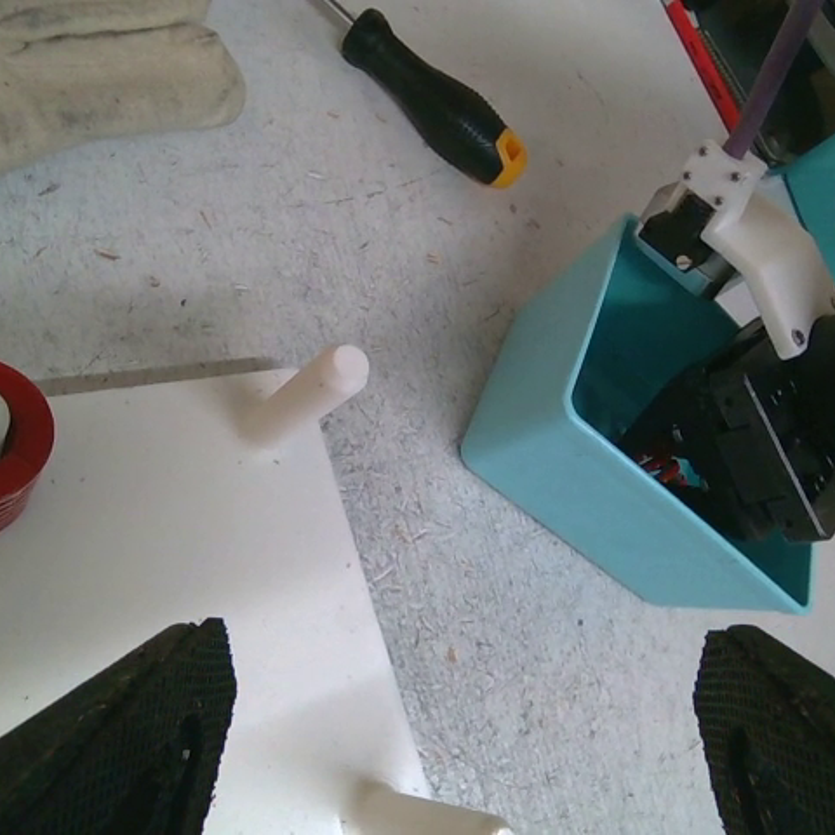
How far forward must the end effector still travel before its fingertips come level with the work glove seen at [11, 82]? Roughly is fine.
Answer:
14 cm
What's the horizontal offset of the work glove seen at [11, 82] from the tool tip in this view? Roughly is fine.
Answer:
Left by 13 cm
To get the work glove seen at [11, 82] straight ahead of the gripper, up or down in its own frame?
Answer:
Up
